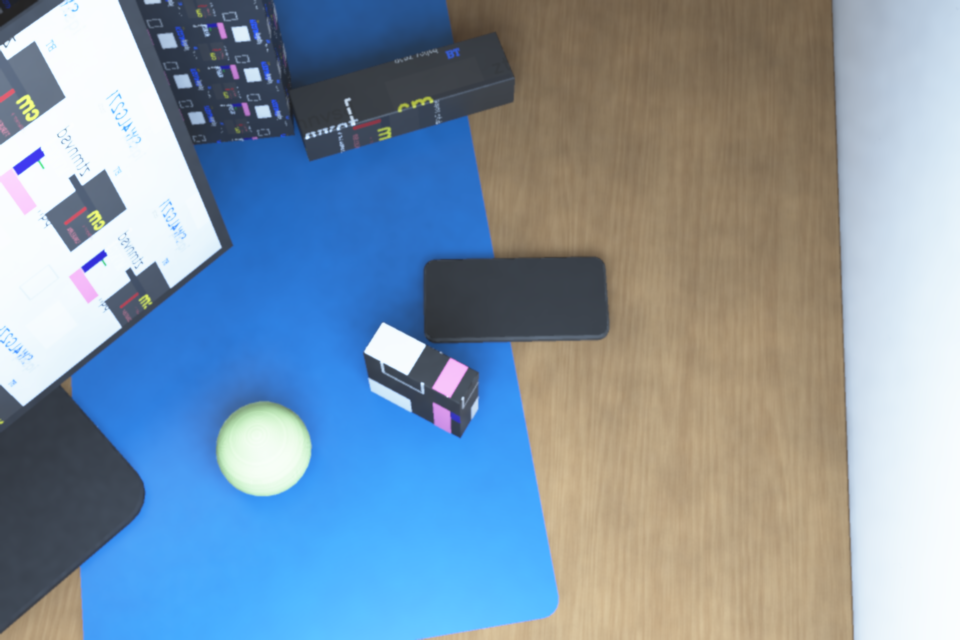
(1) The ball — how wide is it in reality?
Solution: Approx. 6.4 cm.
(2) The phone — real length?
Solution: Approx. 14.0 cm.
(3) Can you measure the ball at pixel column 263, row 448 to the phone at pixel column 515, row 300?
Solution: Approx. 22.9 cm.
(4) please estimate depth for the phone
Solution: Approx. 96.1 cm.
